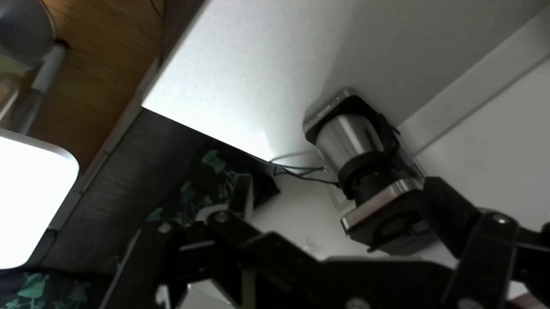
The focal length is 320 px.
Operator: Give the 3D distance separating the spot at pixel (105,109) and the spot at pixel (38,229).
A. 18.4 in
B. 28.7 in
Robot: B
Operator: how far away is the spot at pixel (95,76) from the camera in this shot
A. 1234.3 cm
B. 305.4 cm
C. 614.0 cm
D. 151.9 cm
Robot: D
